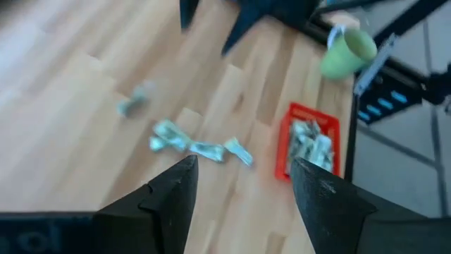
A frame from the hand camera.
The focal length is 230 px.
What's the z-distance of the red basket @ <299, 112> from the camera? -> about 45 centimeters
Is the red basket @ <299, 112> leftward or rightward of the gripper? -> right
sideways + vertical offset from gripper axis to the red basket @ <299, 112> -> right 13 centimeters / down 7 centimeters
